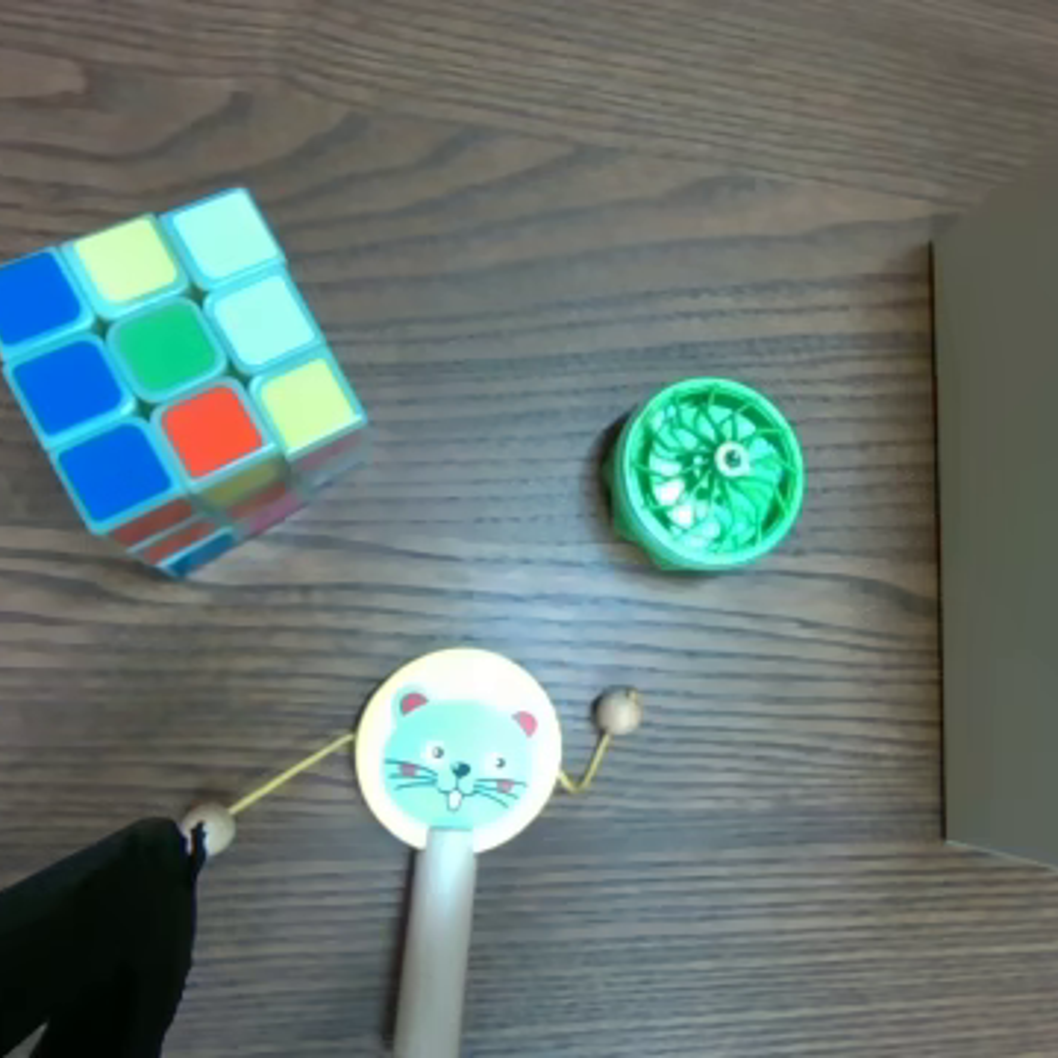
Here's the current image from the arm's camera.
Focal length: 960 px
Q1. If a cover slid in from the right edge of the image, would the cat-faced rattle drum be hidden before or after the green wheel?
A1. after

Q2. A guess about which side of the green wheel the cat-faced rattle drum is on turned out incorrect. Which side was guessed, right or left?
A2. right

